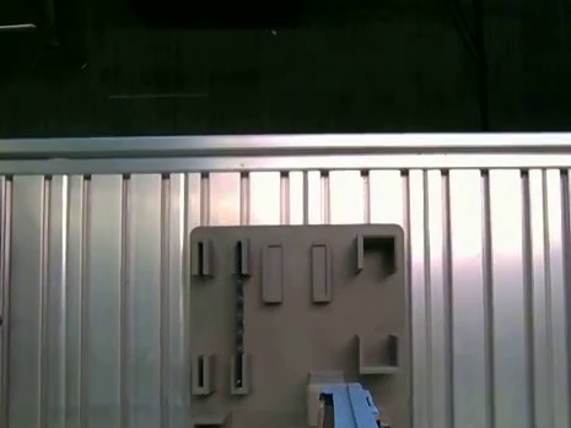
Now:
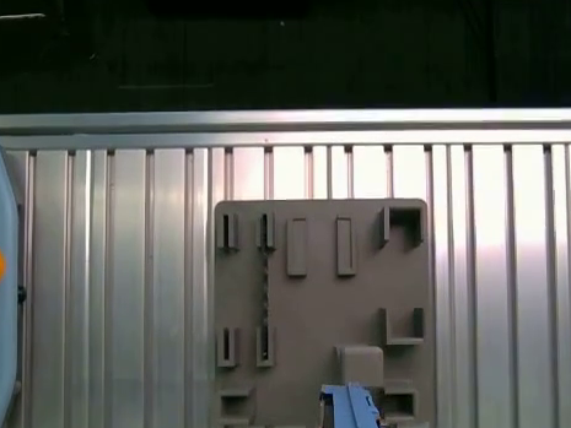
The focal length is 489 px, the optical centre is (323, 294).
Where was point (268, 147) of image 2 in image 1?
[244, 172]
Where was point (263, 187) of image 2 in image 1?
[239, 212]
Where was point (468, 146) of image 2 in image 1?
[445, 171]
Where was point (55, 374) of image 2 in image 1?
[32, 400]
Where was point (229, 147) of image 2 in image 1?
[205, 172]
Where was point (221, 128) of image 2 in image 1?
[198, 153]
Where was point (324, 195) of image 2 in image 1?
[300, 221]
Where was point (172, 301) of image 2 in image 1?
[148, 326]
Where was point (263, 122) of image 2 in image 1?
[239, 147]
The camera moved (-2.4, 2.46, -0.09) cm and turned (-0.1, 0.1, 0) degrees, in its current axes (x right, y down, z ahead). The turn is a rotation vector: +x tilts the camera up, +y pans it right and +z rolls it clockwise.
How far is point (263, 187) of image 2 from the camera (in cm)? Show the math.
Same point in image 1: (239, 212)
Lens distortion: small
Without the rotation = (239, 212) rotated by (0.1, -0.1, 0) degrees = (238, 211)
Shift in x = 238 - 263 = -25 px
Pixels from centre = 238 - 323 = -85 px
Depth = (focal length * move right - pixels from centre * move ahead) / shift = (489 * (-2.4) - (-85) * (-0.09)) / (-25) = (-1173.6 - 7.65) / (-25) = -1181.25 / (-25) = 47.2 cm
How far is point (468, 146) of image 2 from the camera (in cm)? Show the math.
Same point in image 1: (445, 171)
Lens distortion: small
Without the rotation = (445, 171) rotated by (0.1, -0.1, 0) degrees = (444, 170)
Shift in x = 444 - 468 = -24 px
Pixels from centre = 444 - 323 = 121 px
Depth = (focal length * move right - pixels from centre * move ahead) / shift = (489 * (-2.4) - 121 * (-0.09)) / (-24) = (-1173.6 - (-10.89)) / (-24) = -1162.71 / (-24) = 48.4 cm
